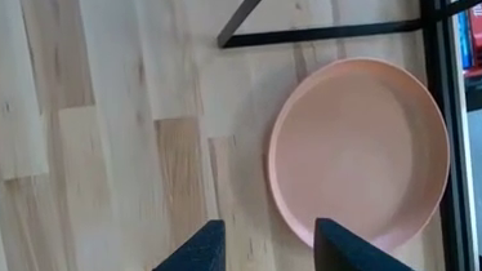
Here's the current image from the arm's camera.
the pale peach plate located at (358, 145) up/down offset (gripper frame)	67 mm down
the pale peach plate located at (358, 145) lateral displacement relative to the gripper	111 mm right
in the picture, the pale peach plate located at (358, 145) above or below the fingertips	above
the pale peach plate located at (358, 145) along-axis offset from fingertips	291 mm
